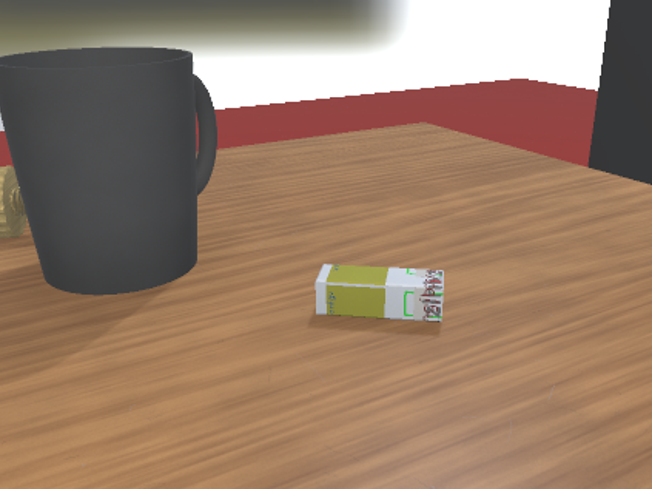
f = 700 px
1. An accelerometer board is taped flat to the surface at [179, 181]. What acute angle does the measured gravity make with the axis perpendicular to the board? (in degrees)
about 86°
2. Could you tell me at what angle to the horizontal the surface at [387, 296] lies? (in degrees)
about 90°
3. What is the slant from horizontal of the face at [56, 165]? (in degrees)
about 87°
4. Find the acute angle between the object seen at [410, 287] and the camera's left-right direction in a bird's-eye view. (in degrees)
about 10°
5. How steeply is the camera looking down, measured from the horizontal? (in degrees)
about 21°
